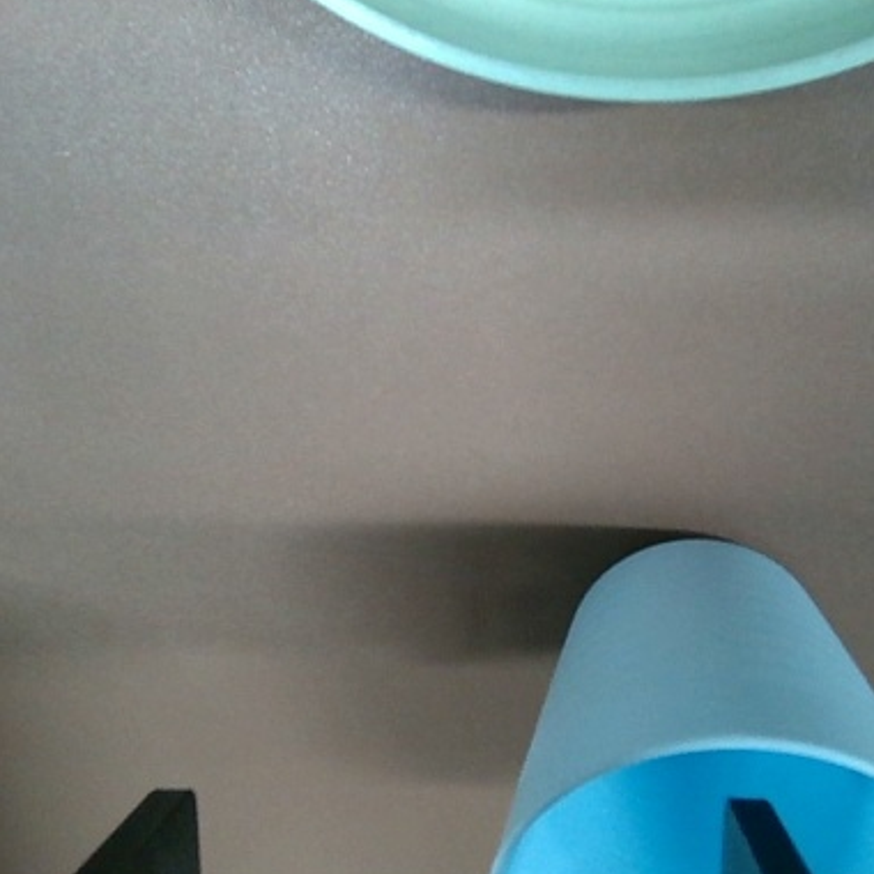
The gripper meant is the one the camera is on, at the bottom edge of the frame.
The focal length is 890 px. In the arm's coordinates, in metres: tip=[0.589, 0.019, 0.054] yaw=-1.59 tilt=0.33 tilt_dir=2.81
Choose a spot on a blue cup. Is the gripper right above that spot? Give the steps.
Blue cup: pixel (707, 688)
Going straight down, the gripper lands at: (500, 663)
Error right in the image ≈ 0.041 m
Error up in the image ≈ 0.043 m, ignoring height (the point only appears below the landing spot because of the viewpoint)
Image right, in the arm's axes = (cos(yaw), sin(yaw)) = (cos(-1.59), sin(-1.59)) = (-0.019, -1.000)
Image up, in the arm's axes = (-sin(yaw), cos(yaw)) = (1.000, -0.019)
Move = error right × image right + error up × image up = 0.041 × (-0.019, -1.000) + 0.043 × (1.000, -0.019) = (0.042, -0.042) m
New position = tip + move = (0.589, 0.019) + (0.042, -0.042) = (0.631, -0.023) m
Length of the move = √(0.042² + (-0.042)²) = 0.059 m
Lined up (within 0.02 m)? 0.059 ≥ 0.02, so no
